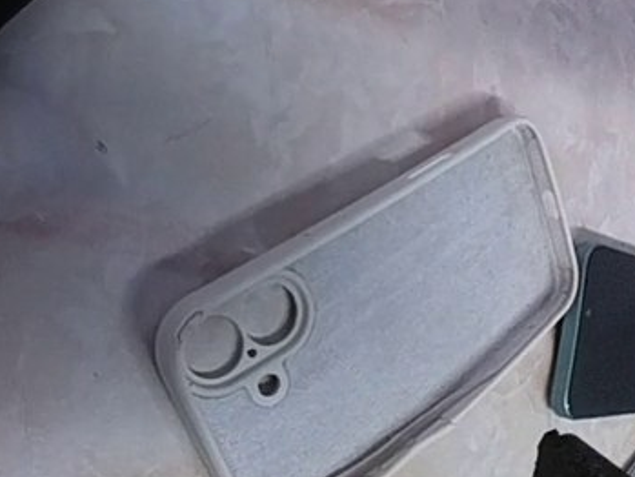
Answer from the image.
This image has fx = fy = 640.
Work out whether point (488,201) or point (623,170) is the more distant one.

point (623,170)

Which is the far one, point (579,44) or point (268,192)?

point (579,44)

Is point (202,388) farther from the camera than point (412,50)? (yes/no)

no

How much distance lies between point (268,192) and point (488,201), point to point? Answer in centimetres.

~8.8 cm

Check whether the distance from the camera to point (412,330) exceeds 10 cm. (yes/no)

yes

